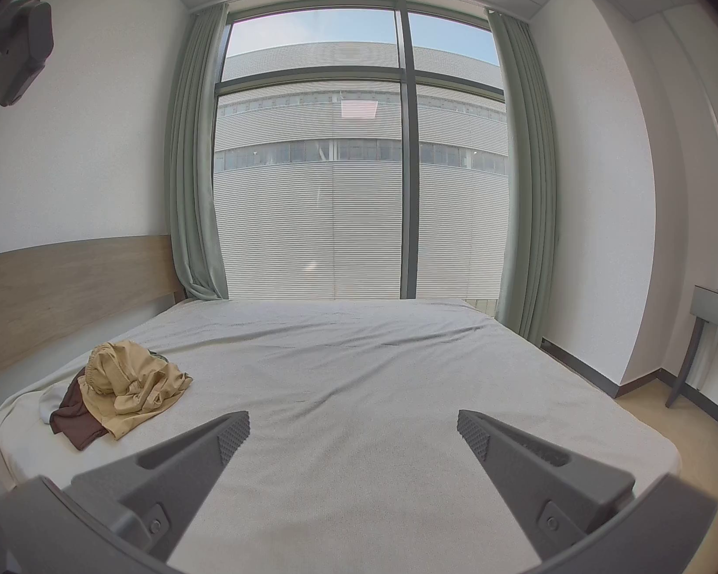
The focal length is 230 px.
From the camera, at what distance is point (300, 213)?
148.9cm

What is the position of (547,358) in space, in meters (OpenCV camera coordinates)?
(0.683, 0.248, 0.656)

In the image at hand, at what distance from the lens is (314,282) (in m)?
1.58

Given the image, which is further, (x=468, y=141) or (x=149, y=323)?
(x=468, y=141)

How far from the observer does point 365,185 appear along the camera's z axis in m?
1.48

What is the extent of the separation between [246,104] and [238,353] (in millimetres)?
1742

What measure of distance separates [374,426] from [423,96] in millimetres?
1872

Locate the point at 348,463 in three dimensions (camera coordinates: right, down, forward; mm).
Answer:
(-18, 317, 342)

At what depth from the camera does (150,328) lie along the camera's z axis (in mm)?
877

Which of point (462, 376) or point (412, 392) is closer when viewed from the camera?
point (412, 392)

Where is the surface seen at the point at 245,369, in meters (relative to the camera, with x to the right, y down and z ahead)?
(-0.357, 0.255, 0.638)

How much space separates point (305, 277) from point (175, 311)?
2.906ft

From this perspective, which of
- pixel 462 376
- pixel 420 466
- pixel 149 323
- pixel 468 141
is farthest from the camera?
pixel 468 141

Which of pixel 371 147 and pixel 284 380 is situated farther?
pixel 371 147

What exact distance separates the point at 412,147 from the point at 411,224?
50.5 centimetres

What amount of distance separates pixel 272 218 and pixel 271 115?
0.77m

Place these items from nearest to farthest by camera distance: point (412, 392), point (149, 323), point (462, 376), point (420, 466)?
point (420, 466), point (412, 392), point (462, 376), point (149, 323)

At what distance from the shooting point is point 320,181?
1457 mm

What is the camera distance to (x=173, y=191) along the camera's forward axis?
119.1 cm

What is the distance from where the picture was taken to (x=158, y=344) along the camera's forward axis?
0.73 m

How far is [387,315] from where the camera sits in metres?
1.17

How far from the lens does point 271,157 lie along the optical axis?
1399 mm

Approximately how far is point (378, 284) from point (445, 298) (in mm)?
476
